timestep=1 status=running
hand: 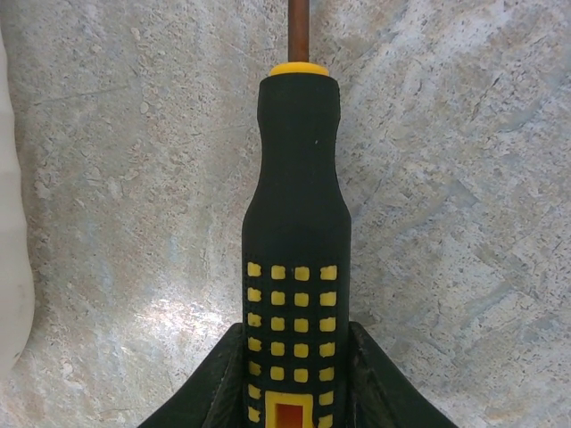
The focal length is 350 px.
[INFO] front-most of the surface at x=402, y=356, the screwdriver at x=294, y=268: The screwdriver at x=294, y=268
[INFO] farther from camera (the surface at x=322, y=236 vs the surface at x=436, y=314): The surface at x=436, y=314
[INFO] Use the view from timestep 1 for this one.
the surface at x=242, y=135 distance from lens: 9.4 cm
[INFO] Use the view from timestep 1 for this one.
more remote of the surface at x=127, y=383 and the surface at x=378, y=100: The surface at x=127, y=383
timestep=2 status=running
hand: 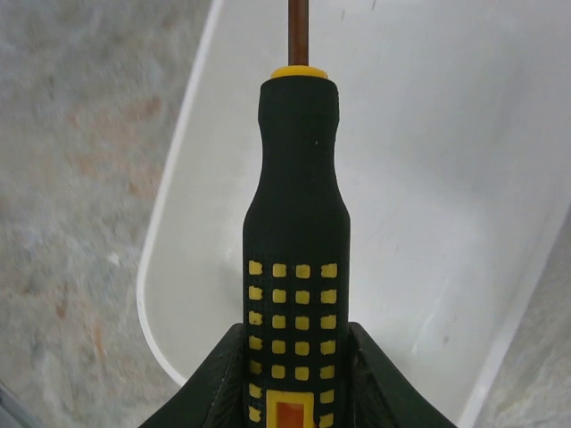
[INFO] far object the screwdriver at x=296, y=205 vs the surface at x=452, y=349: The surface at x=452, y=349
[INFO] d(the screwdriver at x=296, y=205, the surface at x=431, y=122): 14.9 cm
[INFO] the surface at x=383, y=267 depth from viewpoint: 20.1 cm
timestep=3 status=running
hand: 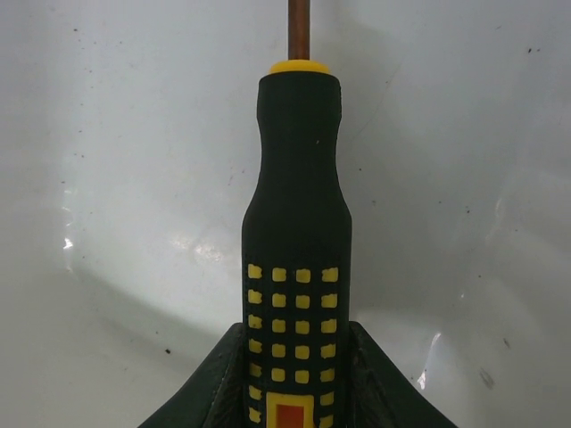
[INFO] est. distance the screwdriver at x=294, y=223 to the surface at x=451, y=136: 5.0 cm
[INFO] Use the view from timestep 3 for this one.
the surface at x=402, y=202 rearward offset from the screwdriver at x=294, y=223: 2.7 cm
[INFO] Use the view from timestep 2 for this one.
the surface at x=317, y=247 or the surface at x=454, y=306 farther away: The surface at x=454, y=306
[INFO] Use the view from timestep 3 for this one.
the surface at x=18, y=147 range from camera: 11.7 cm
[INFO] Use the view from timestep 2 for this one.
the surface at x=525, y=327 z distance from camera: 18.2 cm
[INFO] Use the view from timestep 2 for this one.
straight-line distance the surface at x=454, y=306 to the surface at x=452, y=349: 2.5 cm
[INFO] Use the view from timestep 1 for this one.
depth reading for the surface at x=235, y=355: 7.5 cm
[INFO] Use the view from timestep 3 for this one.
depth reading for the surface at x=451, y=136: 8.9 cm
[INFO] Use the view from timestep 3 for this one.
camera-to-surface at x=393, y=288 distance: 10.3 cm
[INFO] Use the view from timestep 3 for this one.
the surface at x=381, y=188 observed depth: 9.7 cm
